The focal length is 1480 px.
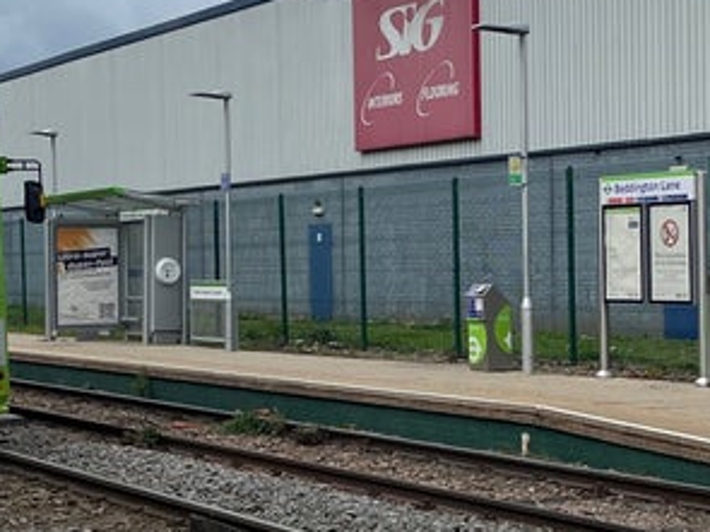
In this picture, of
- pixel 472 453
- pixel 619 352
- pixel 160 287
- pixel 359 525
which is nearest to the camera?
pixel 359 525

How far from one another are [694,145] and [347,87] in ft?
34.8

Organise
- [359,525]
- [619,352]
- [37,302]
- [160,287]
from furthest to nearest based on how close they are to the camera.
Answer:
[37,302] > [160,287] > [619,352] > [359,525]

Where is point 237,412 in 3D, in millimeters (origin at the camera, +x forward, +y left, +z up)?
(16968, 1348, -1678)

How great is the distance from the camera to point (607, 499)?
11.4 m

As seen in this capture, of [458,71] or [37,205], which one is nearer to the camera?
[37,205]

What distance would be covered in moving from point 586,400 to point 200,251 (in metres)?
21.7

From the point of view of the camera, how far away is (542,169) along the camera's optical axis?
29483mm

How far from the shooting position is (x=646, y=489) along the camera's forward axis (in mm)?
11274

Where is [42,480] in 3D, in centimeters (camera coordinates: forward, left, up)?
(1288, 272, -186)

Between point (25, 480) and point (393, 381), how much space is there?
582 centimetres

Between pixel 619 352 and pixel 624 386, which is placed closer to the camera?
pixel 624 386

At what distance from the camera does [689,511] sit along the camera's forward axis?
10.7m

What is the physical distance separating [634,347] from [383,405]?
7295mm

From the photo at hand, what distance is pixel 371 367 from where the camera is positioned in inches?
816

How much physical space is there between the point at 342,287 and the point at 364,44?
20.2 ft

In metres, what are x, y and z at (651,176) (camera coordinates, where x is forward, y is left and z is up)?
(17.41, -3.46, 1.04)

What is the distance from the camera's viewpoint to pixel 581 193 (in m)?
28.5

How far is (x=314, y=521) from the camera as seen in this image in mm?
10649

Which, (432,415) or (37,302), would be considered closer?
(432,415)

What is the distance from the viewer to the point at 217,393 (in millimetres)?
19039

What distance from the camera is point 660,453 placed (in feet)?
39.5

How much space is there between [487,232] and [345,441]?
1452 centimetres
